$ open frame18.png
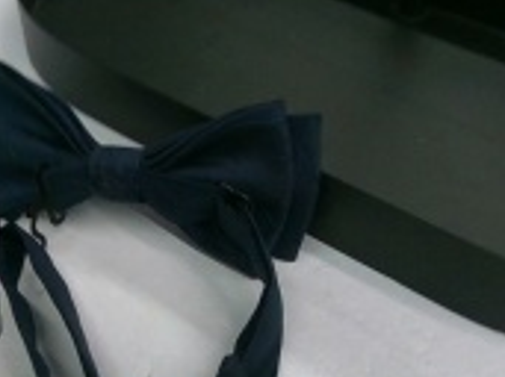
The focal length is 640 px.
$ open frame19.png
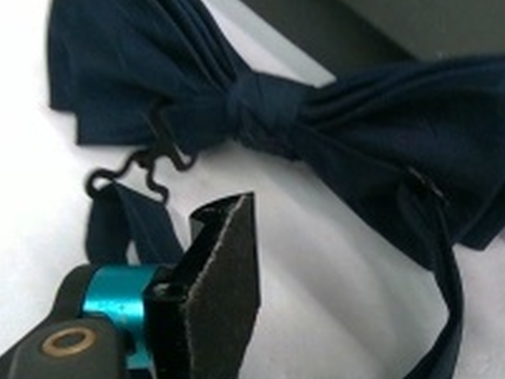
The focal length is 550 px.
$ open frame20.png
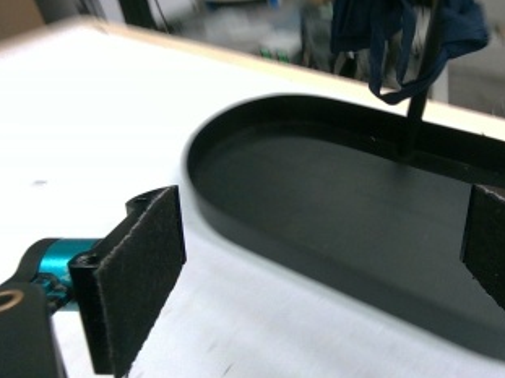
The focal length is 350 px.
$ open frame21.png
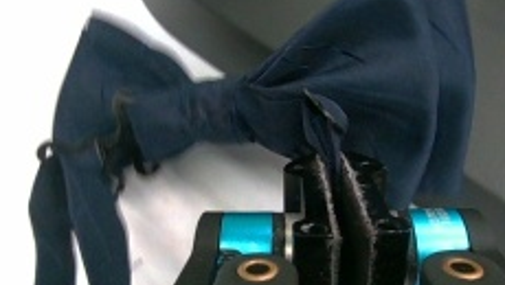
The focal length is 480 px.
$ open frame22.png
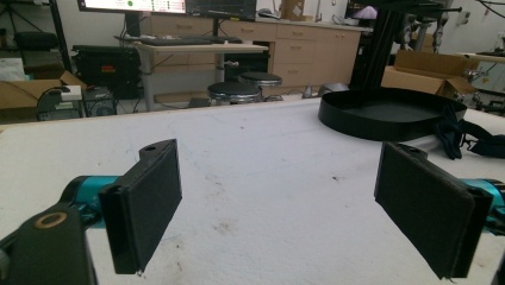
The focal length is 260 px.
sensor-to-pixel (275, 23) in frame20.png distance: 90.6 in.
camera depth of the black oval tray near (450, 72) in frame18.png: 11.1 in.
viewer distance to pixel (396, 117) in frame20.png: 11.1 in.
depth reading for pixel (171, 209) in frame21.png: 5.7 in.
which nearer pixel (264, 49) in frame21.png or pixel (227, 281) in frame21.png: Pixel (227, 281) in frame21.png.
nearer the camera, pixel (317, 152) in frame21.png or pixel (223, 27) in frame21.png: Pixel (317, 152) in frame21.png.
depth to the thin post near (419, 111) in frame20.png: 9.9 in.
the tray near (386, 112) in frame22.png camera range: 20.2 in.
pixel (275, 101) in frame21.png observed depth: 4.3 in.
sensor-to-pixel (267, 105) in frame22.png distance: 19.9 in.
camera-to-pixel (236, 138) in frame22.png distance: 14.0 in.
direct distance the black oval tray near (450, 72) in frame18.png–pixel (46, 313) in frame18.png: 7.7 in.
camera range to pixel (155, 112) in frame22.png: 17.2 in.
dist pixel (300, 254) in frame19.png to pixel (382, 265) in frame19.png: 0.8 in.
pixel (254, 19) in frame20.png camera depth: 96.0 in.
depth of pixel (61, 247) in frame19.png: 5.3 in.
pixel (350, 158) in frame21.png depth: 3.9 in.
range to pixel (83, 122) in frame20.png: 14.5 in.
